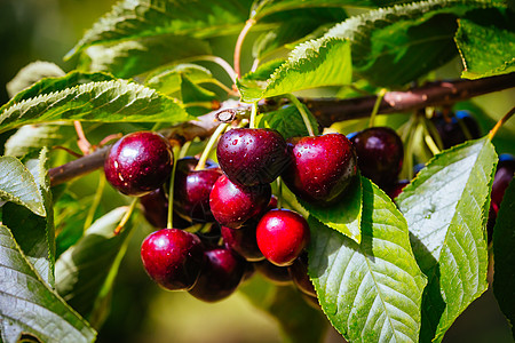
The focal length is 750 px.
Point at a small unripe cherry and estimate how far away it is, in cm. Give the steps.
Pixel: (282, 236)
Opposite edges: (278, 265), (286, 209)
Size in the image = sqrt((286 - 278)^2 + (265 - 209)^2) = 57 px
Physical size: about 1.9 cm
Distance = focal length * physical size / size in the image = 750 * 1.9 / 57 = 25.0 cm
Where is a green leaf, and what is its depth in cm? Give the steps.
Pixel: (36, 224)
Opposite edges: (32, 159), (50, 286)
Size in the image = sqrt((50 - 32)^2 + (286 - 159)^2) = 128 px
Physical size: about 4.4 cm
Distance = focal length * physical size / size in the image = 750 * 4.4 / 128 = 25.8 cm
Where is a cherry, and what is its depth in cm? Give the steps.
Pixel: (319, 167)
Opposite edges: (290, 189), (350, 144)
Size in the image = sqrt((350 - 290)^2 + (189 - 144)^2) = 75 px
Physical size: about 2.5 cm
Distance = focal length * physical size / size in the image = 750 * 2.5 / 75 = 25.0 cm
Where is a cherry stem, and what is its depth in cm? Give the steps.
Pixel: (172, 188)
Opposite edges: (168, 228), (176, 145)
Size in the image = sqrt((176 - 168)^2 + (228 - 145)^2) = 83 px
Physical size: about 3.2 cm
Distance = focal length * physical size / size in the image = 750 * 3.2 / 83 = 28.9 cm
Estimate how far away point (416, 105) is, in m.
0.32
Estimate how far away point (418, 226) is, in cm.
27.0
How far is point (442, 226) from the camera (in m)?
0.27
